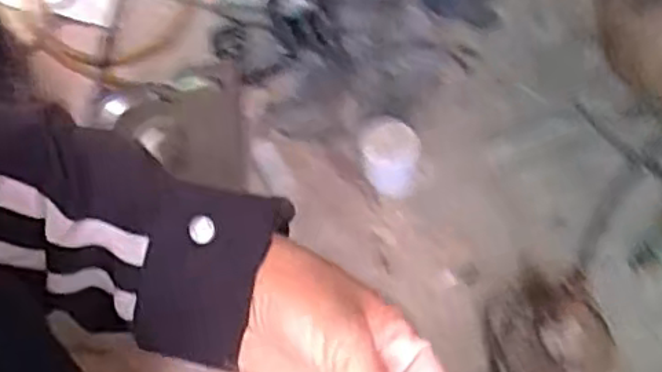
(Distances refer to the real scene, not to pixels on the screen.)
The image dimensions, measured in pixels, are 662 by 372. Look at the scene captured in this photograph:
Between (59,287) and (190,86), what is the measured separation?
1.389 ft

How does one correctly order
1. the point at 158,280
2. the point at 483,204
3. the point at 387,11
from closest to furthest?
the point at 158,280 → the point at 483,204 → the point at 387,11

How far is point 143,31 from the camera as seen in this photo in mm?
802

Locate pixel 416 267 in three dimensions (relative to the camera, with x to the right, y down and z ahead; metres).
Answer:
(0.074, 0.071, 0.659)

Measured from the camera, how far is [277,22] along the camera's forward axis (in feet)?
2.411

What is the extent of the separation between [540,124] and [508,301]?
0.195 m

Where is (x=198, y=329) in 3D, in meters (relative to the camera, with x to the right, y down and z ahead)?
(-0.057, 0.062, 0.331)

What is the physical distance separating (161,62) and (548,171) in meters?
0.391

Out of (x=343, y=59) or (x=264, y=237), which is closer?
(x=264, y=237)

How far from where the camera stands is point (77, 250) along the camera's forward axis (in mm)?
325

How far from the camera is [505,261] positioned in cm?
67.1

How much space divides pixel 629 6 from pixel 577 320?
31.9 centimetres

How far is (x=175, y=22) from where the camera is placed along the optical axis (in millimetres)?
799

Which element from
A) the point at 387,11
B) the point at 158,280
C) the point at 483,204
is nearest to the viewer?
the point at 158,280

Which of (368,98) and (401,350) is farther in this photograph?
(368,98)

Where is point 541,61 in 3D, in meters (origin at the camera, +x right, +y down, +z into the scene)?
(0.208, -0.123, 0.759)

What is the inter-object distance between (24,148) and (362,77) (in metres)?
0.439

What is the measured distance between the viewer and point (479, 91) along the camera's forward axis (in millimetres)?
716

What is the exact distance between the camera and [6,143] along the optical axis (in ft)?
1.110

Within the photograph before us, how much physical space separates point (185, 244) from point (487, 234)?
40.8 centimetres

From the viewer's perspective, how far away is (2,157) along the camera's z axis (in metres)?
0.337

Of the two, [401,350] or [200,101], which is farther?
[200,101]

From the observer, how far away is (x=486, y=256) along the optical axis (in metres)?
0.672
